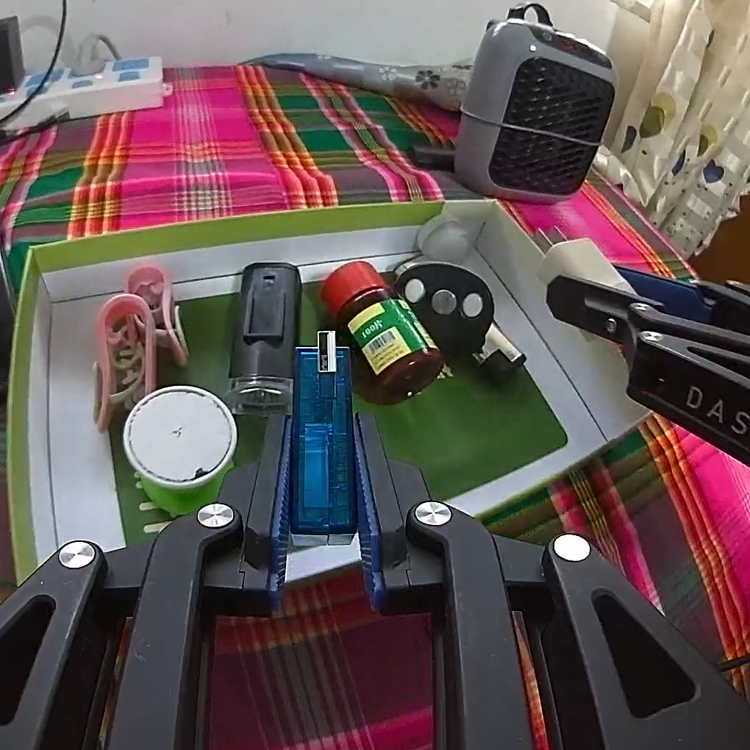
**Question:** Hauling the white charger over to the black remote, which side of the white charger is the leading side, right or left?
**Answer:** left

**Question:** If the black remote were nudged slightly rightward in the image, would it get farther sideways from the white charger?
**Answer:** no

**Question:** To move the white lid closer to the middle of the picture, which way would it have to go, right or left?
**Answer:** right

**Question:** If a caption for this image read 'the red-capped bottle @ 384,336 is on the left, the pink hair clip is on the right', would the caption contain an error?
**Answer:** yes

**Question:** If this photo were flipped top-to-bottom, which side of the white lid would the red-capped bottle @ 384,336 be on: left or right?
**Answer:** right

**Question:** When handing tools across in bottom-to-top image order, which of the white charger or the white lid passes over last?
**Answer:** the white charger

